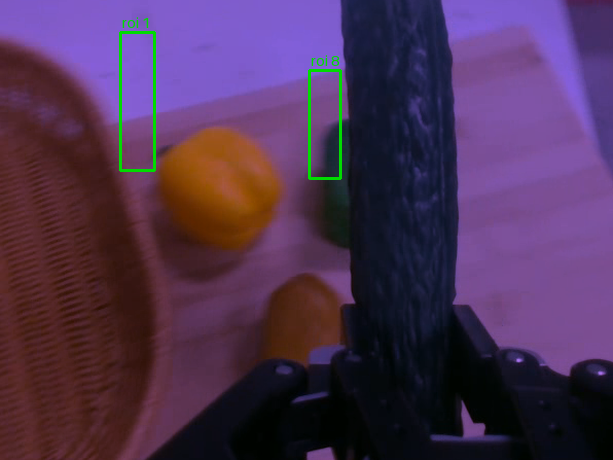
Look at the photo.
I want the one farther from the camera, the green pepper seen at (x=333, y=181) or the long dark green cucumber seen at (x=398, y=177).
the green pepper
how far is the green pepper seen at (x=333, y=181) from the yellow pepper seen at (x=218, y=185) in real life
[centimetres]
7.7 cm
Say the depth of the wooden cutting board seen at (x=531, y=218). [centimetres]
45.3 cm
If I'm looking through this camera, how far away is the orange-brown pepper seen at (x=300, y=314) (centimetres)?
37.4 cm
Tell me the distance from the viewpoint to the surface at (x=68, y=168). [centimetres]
46.2 cm
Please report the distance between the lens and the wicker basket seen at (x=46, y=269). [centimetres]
43.8 cm
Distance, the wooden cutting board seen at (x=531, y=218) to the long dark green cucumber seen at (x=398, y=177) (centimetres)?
33.2 cm
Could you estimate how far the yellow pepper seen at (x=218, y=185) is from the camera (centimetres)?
39.6 cm
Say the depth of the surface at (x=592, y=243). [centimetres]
44.5 cm
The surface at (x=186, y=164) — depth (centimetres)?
40.1 cm
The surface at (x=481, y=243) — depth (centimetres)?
44.6 cm
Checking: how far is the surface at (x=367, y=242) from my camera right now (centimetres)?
15.7 cm
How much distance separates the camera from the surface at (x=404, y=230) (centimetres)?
15.3 cm
